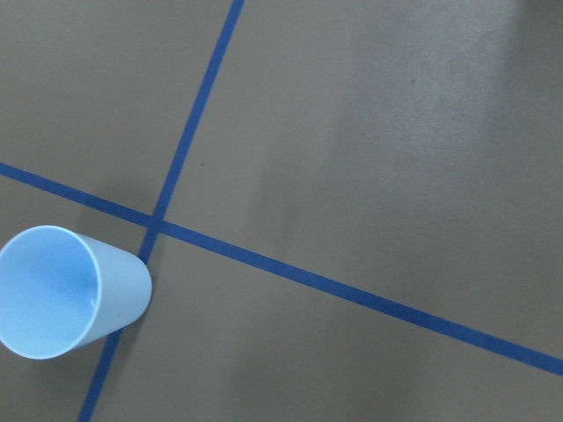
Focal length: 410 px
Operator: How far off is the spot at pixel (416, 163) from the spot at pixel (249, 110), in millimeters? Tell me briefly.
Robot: I'd say 134 mm.
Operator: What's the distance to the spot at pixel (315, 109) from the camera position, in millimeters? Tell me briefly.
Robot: 312 mm from the camera.
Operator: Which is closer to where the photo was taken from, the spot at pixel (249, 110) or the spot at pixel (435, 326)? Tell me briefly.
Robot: That's the spot at pixel (435, 326).
